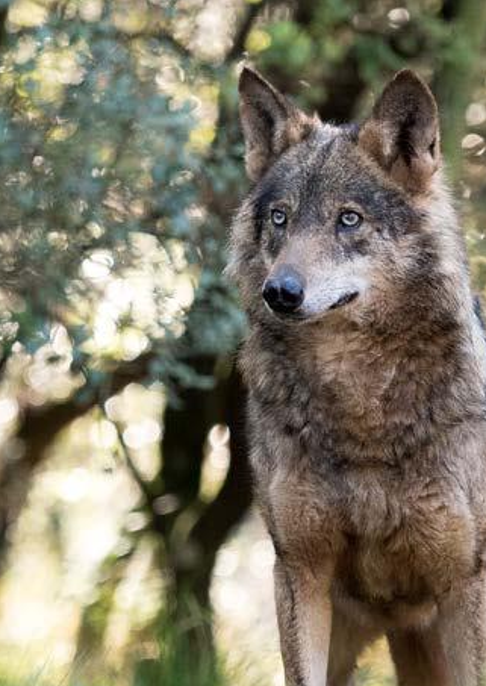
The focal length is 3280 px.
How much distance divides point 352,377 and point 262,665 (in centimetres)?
593

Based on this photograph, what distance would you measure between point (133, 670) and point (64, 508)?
1019 centimetres

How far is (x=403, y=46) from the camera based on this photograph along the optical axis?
22485 millimetres

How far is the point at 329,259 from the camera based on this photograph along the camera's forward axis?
13168 millimetres

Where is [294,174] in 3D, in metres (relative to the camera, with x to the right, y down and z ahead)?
(0.22, -0.71, 13.89)

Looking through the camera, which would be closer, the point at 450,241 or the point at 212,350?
the point at 450,241

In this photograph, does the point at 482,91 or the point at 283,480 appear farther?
the point at 482,91

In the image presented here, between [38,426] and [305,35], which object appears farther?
[38,426]

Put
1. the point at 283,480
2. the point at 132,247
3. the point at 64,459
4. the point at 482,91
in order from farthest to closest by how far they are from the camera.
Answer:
the point at 64,459
the point at 482,91
the point at 132,247
the point at 283,480

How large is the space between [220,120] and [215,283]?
7.56 ft

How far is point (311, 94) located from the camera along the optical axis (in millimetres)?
23000

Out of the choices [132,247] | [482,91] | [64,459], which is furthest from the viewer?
[64,459]

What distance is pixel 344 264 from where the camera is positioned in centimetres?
1324

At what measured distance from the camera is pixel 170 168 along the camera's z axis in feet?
62.3

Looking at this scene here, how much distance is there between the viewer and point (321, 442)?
13.5 meters

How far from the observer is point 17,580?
29.0 meters

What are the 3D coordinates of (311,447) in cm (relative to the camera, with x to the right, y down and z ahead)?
(28, 43, 1353)

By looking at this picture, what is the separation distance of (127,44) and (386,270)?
23.3 ft

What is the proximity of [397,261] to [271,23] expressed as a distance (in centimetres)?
855

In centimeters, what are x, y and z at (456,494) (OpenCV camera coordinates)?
(86, 61, 1327)

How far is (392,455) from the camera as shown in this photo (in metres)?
13.4

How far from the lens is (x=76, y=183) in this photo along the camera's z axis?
18.5m

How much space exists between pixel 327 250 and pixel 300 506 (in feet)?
3.44
